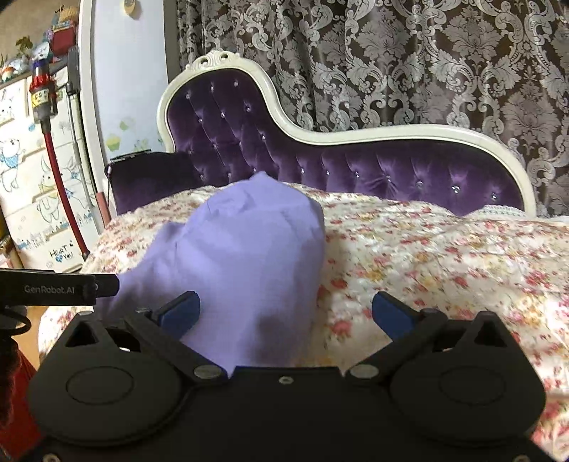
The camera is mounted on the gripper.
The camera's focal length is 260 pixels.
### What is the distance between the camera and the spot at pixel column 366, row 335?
Somewhere near 252 millimetres.

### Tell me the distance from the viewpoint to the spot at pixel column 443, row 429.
34 millimetres.

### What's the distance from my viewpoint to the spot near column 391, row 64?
Approximately 527 millimetres.

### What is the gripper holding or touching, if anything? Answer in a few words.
Possibly touching the purple cloth

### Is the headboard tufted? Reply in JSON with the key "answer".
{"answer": "yes"}

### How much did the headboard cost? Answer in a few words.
Can't tell from the photo

